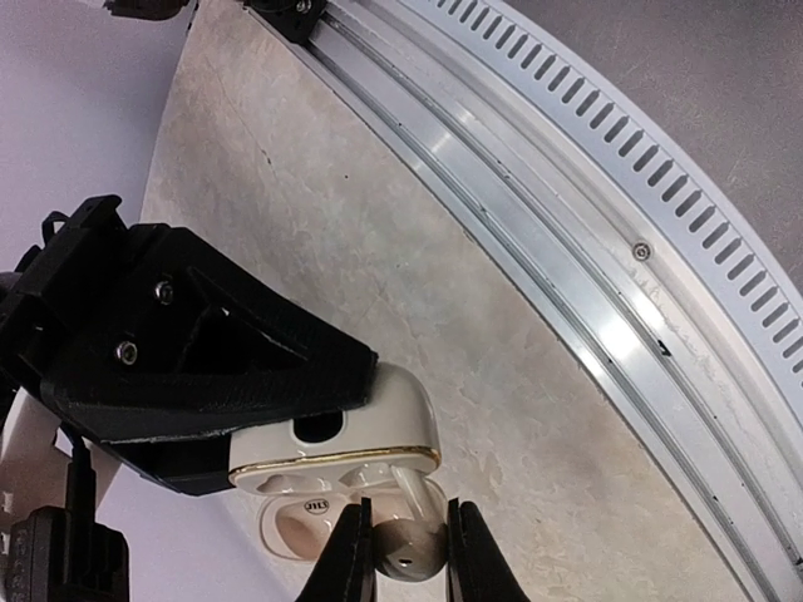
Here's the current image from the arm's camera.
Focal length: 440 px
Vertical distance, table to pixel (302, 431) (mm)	193
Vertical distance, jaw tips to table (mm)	189
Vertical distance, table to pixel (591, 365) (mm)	0
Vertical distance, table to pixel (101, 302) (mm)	220
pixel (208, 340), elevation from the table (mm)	191
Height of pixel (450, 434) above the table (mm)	0
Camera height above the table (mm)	248
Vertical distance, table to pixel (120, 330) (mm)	219
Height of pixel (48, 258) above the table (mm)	233
